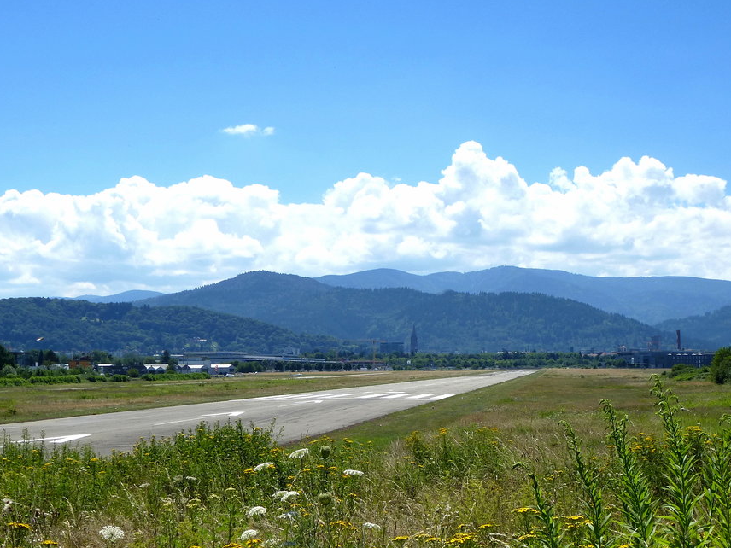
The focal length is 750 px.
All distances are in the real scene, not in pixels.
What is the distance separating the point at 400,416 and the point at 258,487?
2202 centimetres

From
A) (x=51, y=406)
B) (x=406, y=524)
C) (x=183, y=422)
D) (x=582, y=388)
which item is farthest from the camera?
(x=582, y=388)

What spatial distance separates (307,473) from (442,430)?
811 centimetres

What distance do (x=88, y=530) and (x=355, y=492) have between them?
372cm

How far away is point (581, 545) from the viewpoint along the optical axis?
15.1ft

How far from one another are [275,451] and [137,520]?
14.5 ft

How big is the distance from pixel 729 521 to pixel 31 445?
18214 millimetres

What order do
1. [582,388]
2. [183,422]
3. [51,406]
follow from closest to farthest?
[183,422], [51,406], [582,388]

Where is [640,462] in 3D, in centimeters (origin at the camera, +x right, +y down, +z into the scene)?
(349, 239, 952)

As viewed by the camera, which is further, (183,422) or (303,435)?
(183,422)

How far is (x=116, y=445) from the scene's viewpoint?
21.0m

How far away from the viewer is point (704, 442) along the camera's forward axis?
133 inches

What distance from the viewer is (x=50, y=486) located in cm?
997

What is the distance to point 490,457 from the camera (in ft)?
41.1

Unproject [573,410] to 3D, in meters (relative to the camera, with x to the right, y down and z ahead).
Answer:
(8.78, 5.77, 31.78)

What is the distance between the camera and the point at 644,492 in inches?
112

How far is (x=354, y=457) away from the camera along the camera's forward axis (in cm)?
1306

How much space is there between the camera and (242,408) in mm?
37671

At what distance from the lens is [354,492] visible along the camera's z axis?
10.2 meters

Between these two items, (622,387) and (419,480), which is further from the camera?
(622,387)

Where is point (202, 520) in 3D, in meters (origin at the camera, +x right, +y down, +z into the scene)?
(-1.59, 2.40, 7.34)

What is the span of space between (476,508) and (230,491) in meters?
3.31
